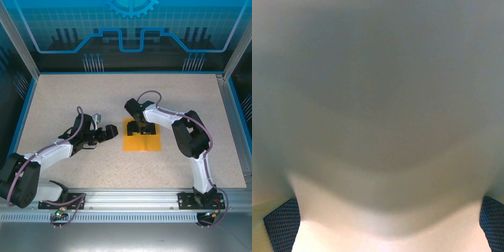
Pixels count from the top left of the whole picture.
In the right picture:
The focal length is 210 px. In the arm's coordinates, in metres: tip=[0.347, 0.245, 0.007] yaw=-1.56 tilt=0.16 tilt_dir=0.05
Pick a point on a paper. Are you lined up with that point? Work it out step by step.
Paper: at (386, 134)
Where the gripper would land: (390, 207)
Gap right in the picture: about -0.001 m
Gap up in the picture: about 0.035 m
Picture right, in the arm's axes = (cos(yaw), sin(yaw)) = (cos(-1.56), sin(-1.56)) = (0.011, -1.000)
Picture up, in the arm's axes = (-sin(yaw), cos(yaw)) = (1.000, 0.011)
Move = gap right * picture right + gap up * picture up = -0.001 * (0.011, -1.000) + 0.035 * (1.000, 0.011) = (0.035, 0.001) m
New position = tip + move = (0.347, 0.245) + (0.035, 0.001) = (0.382, 0.246) m
Distance to move = sqrt(0.035^2 + 0.001^2) = 0.035 m
Lined up (within 0.02 m)? 0.035 >= 0.02, so no
